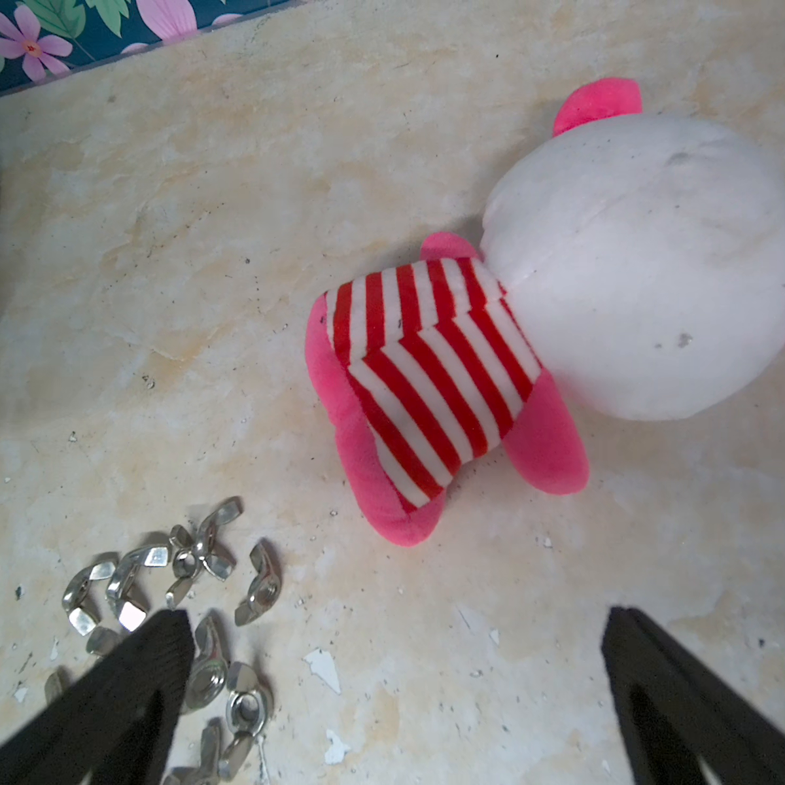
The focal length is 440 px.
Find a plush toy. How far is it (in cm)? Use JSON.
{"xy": [642, 282], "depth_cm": 13.9}
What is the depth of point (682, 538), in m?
0.184
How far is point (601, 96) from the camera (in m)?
0.187
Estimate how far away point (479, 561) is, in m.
0.196
